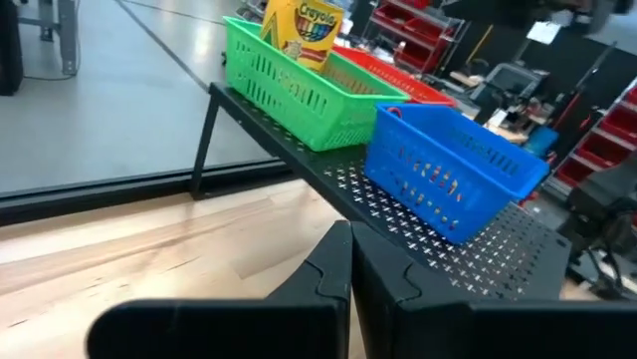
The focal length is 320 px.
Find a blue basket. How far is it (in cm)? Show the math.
Position in the image: (450, 169)
Endpoints: (374, 131), (504, 205)
Size in the image = √((504 − 374)² + (205 − 131)²) = 150 px
Actual size ≈ 9.8 cm
Distance from the camera = focal length × actual size / size in the image = 320 × 9.8 / 150 = 20.9 cm
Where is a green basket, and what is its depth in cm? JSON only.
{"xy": [319, 105], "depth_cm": 23.7}
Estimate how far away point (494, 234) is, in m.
0.266
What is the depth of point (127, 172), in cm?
157.5
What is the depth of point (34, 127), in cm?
158.7
